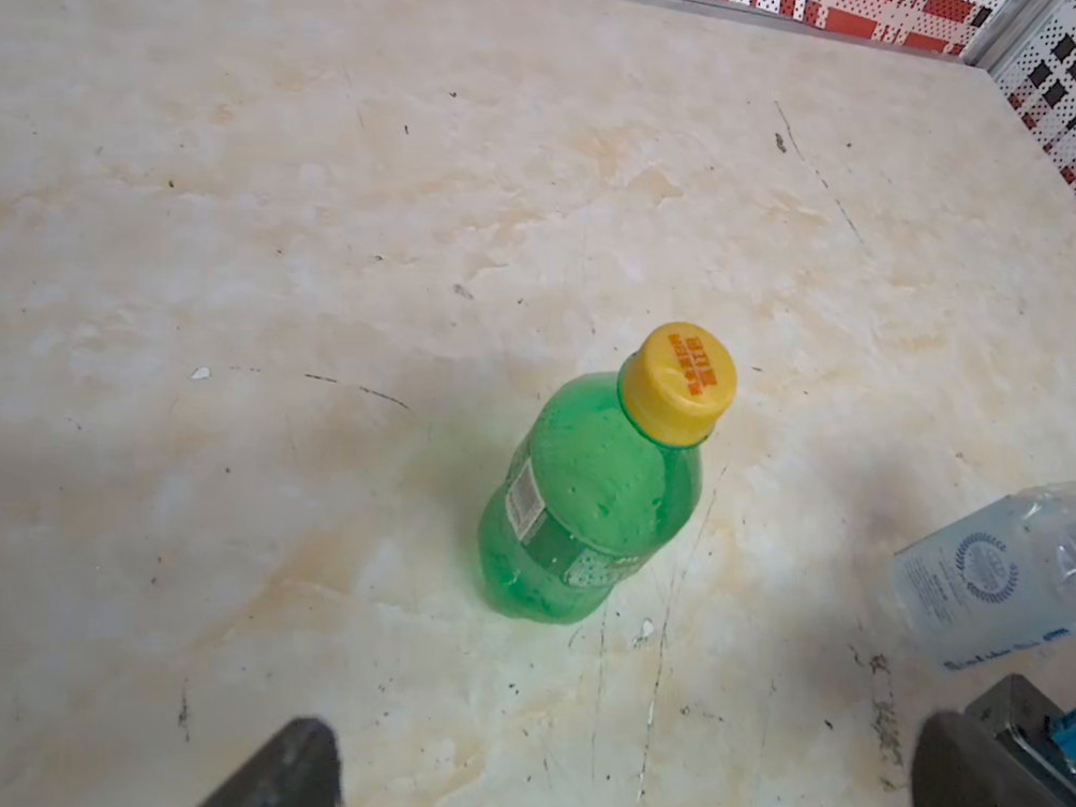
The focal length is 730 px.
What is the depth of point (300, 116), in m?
0.41
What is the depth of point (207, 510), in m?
0.28
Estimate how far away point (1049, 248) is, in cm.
66.2
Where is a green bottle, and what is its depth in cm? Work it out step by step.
Position in the image: (592, 507)
Edge pixels: (530, 428), (688, 521)
Span in the image = √((688 − 530)² + (521 − 428)²) = 183 px
True span ≈ 5.9 cm
Distance = focal length × true span / span in the image = 730 × 5.9 / 183 = 23.5 cm
